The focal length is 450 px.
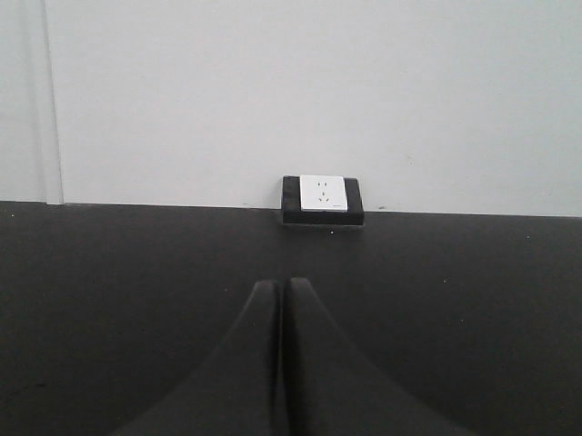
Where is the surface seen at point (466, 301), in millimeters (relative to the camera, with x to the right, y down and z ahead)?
(230, 128, 562)

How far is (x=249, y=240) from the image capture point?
28.30 inches

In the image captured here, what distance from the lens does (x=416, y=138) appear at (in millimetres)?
859

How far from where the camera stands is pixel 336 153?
86.1 centimetres

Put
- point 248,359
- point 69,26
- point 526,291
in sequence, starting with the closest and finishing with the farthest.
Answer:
point 248,359
point 526,291
point 69,26

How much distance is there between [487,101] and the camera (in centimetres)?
84.3

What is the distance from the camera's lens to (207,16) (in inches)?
30.48

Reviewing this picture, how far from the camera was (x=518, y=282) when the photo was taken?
0.621 metres

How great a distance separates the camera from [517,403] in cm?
38.8

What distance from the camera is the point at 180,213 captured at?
835mm

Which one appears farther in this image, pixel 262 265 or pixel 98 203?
pixel 98 203

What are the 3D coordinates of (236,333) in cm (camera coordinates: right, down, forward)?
(-0.9, 2.7, 8.9)

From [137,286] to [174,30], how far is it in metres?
0.457

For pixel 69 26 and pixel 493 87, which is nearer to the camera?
pixel 69 26

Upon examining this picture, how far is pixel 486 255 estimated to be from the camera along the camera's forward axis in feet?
2.307

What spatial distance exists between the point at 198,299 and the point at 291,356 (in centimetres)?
45.5

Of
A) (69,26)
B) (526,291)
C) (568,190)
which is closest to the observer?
(526,291)

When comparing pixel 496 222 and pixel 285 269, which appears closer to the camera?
pixel 285 269

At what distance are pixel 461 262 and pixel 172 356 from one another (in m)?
0.446

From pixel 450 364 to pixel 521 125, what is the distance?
595mm

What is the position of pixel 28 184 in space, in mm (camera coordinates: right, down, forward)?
(-474, -25, 849)

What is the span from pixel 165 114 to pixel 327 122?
299mm

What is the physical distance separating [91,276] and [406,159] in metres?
0.592
